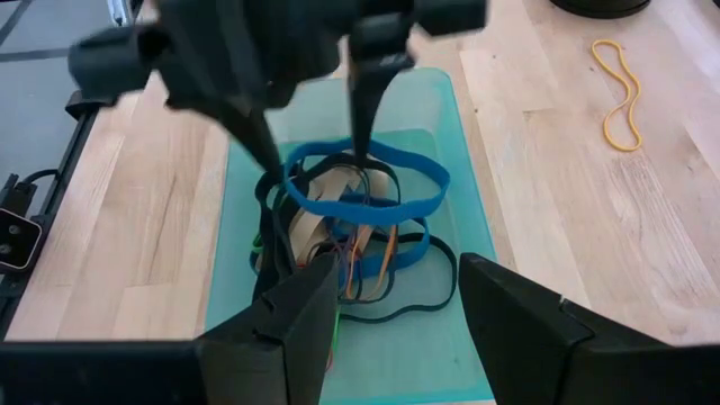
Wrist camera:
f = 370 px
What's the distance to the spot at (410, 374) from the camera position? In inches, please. about 10.2 inches
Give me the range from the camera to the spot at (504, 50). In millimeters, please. about 408 millimeters
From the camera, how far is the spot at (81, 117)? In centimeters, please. about 41.3 centimeters
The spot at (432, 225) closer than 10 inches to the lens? no
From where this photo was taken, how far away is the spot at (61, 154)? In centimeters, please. about 44.1 centimeters
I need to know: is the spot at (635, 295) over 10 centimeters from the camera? yes
